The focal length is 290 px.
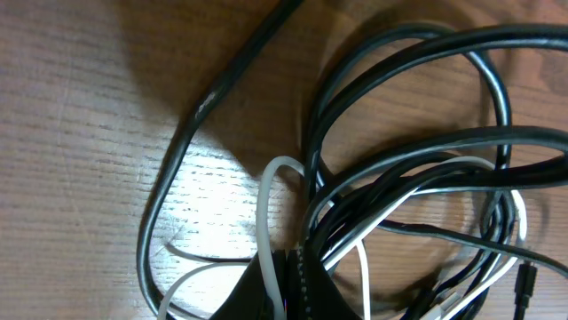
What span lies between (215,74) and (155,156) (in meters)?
0.03

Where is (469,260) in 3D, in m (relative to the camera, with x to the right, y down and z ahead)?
(0.109, 0.059, 0.171)

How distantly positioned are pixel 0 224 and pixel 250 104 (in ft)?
0.31

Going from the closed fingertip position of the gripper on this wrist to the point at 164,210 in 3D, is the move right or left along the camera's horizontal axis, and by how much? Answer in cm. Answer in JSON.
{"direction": "left", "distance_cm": 4.5}

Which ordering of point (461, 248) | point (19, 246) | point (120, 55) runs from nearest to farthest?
1. point (120, 55)
2. point (19, 246)
3. point (461, 248)

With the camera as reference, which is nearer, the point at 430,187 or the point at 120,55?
the point at 120,55

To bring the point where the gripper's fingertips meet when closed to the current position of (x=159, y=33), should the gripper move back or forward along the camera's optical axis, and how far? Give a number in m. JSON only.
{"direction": "back", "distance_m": 0.017}

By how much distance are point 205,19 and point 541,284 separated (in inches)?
11.02

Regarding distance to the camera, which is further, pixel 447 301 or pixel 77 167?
pixel 447 301

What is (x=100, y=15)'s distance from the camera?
74mm

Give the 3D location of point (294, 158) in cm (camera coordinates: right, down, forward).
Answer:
(0.3, -0.1, 10.8)

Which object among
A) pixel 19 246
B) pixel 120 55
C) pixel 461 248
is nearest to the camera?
pixel 120 55

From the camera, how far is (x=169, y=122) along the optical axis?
9.2 cm

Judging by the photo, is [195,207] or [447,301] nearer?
[195,207]

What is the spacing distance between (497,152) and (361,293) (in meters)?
0.10

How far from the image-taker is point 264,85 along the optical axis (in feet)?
0.30

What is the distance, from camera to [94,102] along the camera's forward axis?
0.08 m

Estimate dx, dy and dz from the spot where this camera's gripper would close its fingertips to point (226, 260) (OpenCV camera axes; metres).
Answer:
(-0.025, 0.011, 0.033)

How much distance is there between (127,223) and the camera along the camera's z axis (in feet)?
0.35

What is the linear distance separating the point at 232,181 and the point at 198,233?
0.092 ft

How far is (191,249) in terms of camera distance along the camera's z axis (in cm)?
12.0

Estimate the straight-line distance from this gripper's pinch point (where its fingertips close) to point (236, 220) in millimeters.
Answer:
31

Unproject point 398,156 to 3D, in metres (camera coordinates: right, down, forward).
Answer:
(0.043, -0.001, 0.109)

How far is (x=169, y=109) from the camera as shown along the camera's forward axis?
9.0 centimetres

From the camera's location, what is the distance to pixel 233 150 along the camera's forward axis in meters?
0.10

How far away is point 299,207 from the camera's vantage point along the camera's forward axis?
122 mm

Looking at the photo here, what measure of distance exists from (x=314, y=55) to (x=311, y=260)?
0.06m
